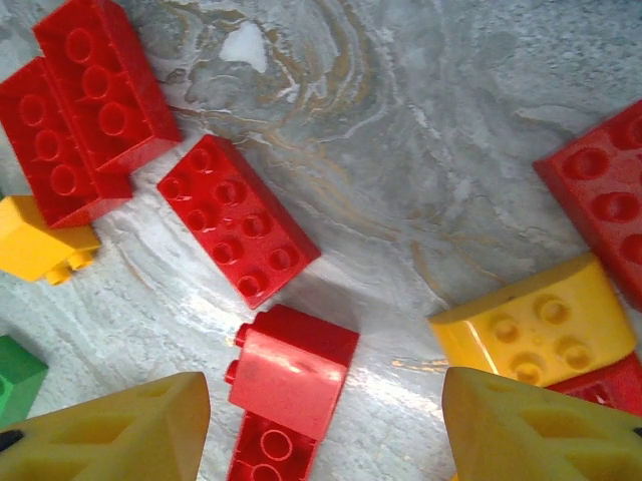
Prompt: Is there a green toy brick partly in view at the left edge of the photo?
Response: Yes, part of a green brick can be seen at the left edge.

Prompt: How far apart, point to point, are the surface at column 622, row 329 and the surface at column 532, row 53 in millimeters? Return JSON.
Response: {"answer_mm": 99}

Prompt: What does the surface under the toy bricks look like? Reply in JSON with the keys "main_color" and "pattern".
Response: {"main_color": "gray", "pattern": "marbled"}

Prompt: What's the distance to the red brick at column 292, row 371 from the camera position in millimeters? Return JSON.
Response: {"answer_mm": 137}

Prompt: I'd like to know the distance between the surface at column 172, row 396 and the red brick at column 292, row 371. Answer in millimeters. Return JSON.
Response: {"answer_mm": 65}

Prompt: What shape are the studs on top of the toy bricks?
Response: The studs are round.

